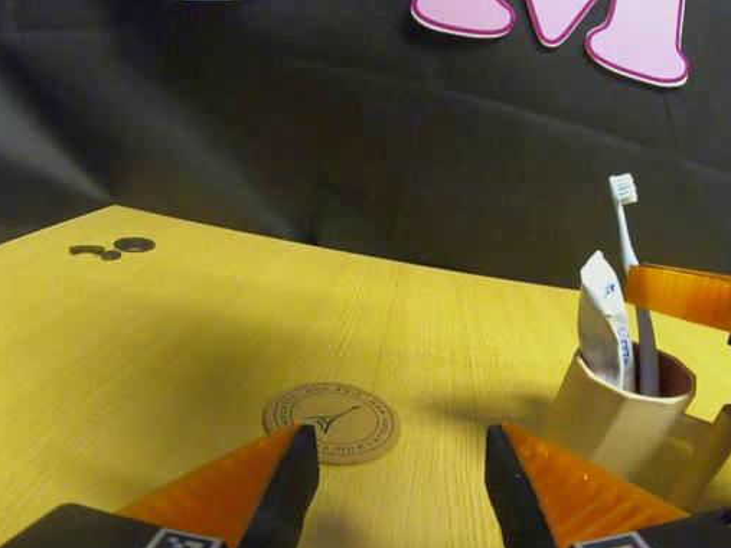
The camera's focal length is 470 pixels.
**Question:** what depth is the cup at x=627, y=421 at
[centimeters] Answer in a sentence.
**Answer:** The camera sees the cup at x=627, y=421 at a depth of 20.6 cm.

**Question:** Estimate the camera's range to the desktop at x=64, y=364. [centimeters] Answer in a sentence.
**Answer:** Seen from the camera, the desktop at x=64, y=364 lies at a depth of 29.0 cm.

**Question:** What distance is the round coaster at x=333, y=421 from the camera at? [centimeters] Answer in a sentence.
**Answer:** The estimated depth of the round coaster at x=333, y=421 from the camera is 29.7 cm.

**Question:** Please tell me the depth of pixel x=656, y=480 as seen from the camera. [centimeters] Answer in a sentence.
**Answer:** Along the camera's viewing axis, pixel x=656, y=480 is 23.5 cm out.

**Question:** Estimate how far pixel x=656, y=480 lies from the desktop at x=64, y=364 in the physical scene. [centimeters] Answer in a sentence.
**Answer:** Taking depth into account, the desktop at x=64, y=364 and pixel x=656, y=480 are 42.6 cm apart.

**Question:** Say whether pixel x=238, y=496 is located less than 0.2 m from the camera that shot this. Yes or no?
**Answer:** yes

